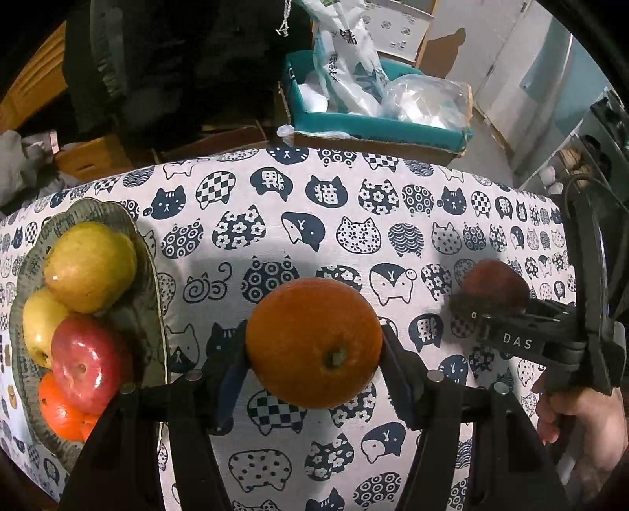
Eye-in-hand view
Q: How far apart are the spot at (231, 170) and the spot at (129, 179) in real space, point to point in inches?
A: 4.8 in.
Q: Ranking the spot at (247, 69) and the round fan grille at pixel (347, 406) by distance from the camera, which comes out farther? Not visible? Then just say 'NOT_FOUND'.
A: NOT_FOUND
Q: Tell me the distance between the spot at (333, 410) and the cat-print tablecloth at pixel (354, 220). In inches, please. Not visible? Then just say 'NOT_FOUND'.
A: 6.2 in.
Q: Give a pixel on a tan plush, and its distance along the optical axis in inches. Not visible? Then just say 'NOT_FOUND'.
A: NOT_FOUND
Q: Give me the range from the camera to the teal cardboard box. In inches, please. Not visible? Then just say 'NOT_FOUND'.
A: 13.2 in.
